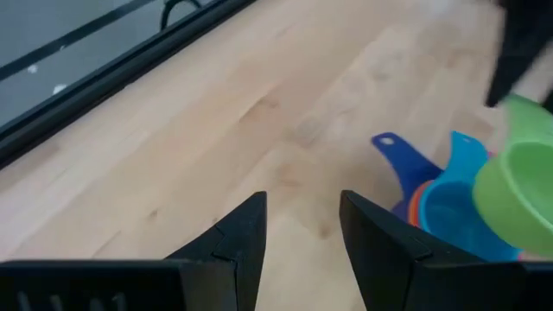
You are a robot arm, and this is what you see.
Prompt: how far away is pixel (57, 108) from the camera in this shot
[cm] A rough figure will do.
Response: The depth is 24cm.

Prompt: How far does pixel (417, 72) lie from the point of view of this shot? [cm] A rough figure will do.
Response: The camera is 36cm from pixel (417, 72).

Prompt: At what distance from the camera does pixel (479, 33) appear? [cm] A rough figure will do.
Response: Pixel (479, 33) sits about 42cm away.

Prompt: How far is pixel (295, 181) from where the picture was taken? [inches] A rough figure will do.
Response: That's 11in.

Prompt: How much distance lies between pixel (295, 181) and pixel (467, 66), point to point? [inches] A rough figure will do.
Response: About 12in, straight-line.

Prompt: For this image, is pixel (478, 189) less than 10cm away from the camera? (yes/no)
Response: no

